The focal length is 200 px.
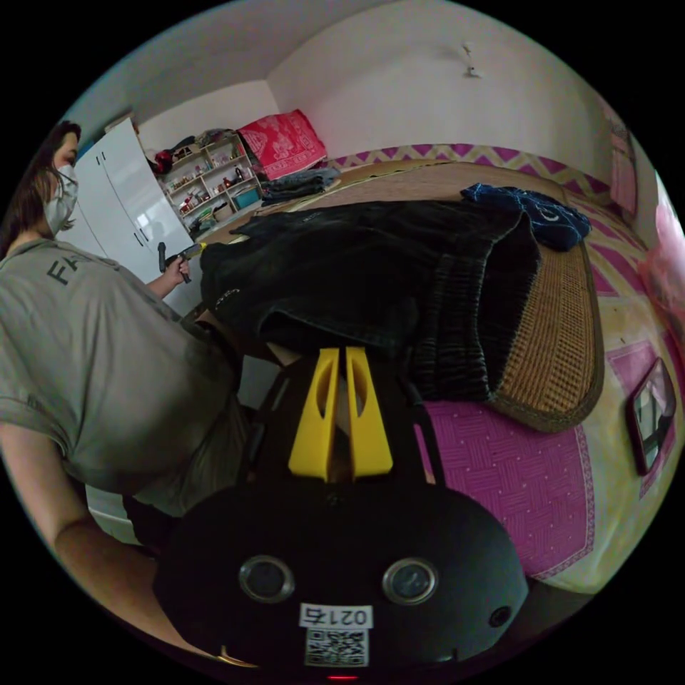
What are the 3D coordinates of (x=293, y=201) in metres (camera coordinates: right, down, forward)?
(-0.282, -0.801, 0.913)

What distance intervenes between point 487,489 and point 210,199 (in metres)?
3.748

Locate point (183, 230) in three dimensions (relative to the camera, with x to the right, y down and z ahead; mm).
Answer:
(-2067, -1503, 1820)

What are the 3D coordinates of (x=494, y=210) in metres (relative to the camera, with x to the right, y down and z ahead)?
(0.335, -0.313, 0.319)

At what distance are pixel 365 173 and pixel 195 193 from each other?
266.2cm

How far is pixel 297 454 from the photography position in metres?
0.062

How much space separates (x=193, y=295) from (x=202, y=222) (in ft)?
3.458

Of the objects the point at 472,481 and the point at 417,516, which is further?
the point at 472,481

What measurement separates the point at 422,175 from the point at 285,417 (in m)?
1.364

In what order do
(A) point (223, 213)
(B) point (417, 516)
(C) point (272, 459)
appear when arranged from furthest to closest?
(A) point (223, 213) > (C) point (272, 459) > (B) point (417, 516)

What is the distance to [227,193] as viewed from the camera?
2.235 meters

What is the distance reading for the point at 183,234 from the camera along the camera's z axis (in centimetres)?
182.2

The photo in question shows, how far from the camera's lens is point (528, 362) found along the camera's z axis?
0.155 metres

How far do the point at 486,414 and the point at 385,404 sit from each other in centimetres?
14.0

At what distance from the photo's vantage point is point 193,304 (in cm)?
249.5

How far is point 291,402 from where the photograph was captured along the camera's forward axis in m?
0.082

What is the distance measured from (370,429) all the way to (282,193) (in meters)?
1.263

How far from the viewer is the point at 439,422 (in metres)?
0.166

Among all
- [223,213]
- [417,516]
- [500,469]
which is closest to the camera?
[417,516]

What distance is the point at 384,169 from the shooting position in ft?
4.077

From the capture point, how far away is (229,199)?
232.0cm

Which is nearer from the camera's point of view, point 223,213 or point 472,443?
point 472,443

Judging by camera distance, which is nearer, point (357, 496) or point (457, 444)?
point (357, 496)
